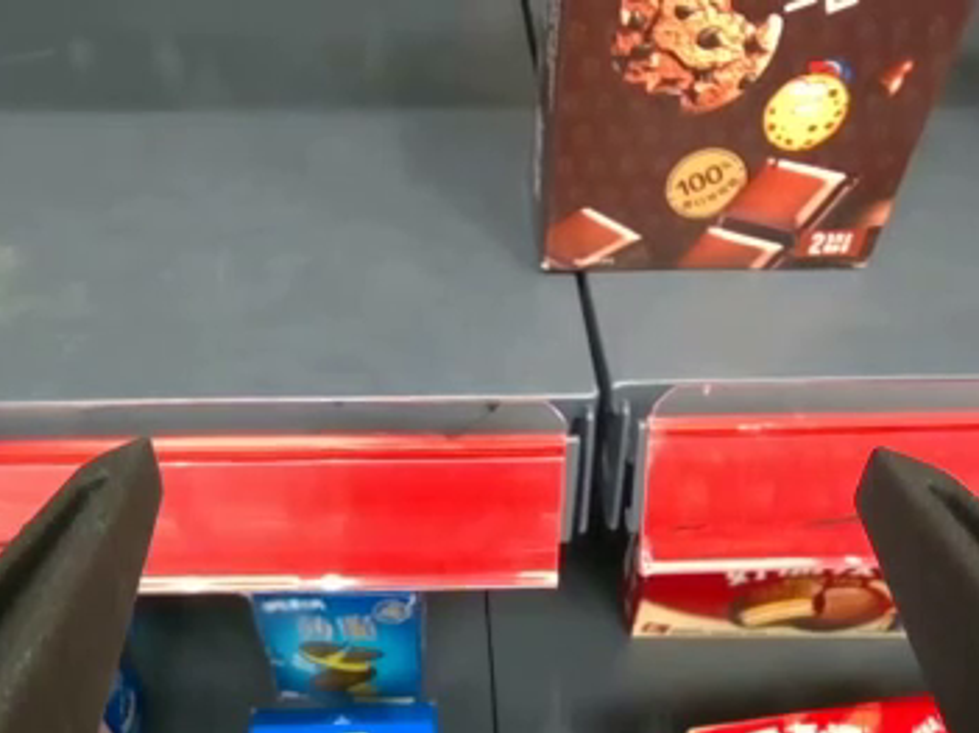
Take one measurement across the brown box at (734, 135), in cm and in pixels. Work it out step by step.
Physical span ~ 9.0 cm
Endpoints: (542, 135), (919, 135)
Span in pixels = 919 - 542 = 377 px
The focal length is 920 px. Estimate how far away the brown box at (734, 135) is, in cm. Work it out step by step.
Distance = focal length * physical span / span in pixels = 920 * 9.0 / 377 = 22.0 cm
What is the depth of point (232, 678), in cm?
60.7
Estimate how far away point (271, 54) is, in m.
0.324
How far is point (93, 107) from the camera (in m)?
0.303
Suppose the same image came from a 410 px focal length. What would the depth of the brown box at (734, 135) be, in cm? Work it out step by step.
Distance = focal length * physical span / span in pixels = 410 * 9.0 / 377 = 9.8 cm
